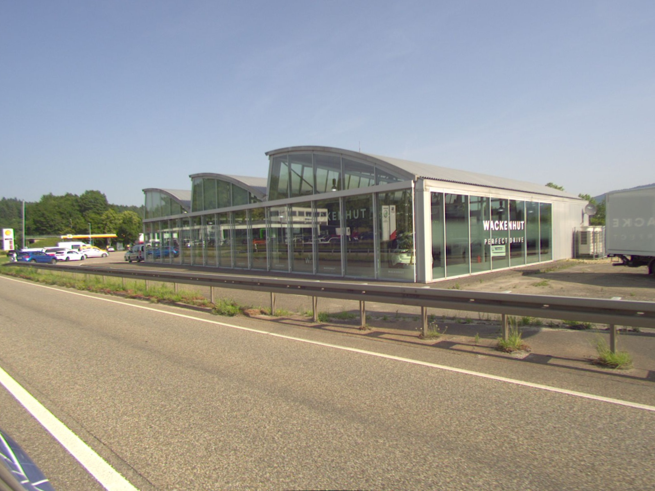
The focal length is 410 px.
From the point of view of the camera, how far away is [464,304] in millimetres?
6008

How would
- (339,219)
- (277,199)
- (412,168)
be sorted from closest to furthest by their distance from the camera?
(412,168) < (339,219) < (277,199)

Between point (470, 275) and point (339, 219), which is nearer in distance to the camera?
point (470, 275)

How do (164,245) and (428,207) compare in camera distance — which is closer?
(428,207)

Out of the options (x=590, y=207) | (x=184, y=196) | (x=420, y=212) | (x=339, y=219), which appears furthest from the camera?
(x=184, y=196)

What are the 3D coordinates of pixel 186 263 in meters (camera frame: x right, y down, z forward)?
(-10.85, 1.35, 31.47)

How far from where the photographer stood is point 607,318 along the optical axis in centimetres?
483

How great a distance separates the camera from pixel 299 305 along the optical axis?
36.8 ft

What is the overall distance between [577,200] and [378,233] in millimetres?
18464

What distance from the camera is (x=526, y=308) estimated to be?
546 centimetres

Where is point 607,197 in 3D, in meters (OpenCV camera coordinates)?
(11.91, -1.97, 17.29)

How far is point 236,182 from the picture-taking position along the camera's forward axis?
25.2m

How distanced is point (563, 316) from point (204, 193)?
1049 inches

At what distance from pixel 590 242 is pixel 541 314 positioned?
84.3ft

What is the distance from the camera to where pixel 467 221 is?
17.6m

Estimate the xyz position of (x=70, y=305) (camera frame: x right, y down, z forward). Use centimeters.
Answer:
(-722, 165, 1154)

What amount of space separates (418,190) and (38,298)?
1382 centimetres

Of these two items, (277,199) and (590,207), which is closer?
(277,199)

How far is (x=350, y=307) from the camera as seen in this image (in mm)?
10813

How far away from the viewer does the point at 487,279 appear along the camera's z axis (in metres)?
16.4

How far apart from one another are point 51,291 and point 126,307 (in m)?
7.62

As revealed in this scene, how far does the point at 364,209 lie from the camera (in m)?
18.0

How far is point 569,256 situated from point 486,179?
9.49 m
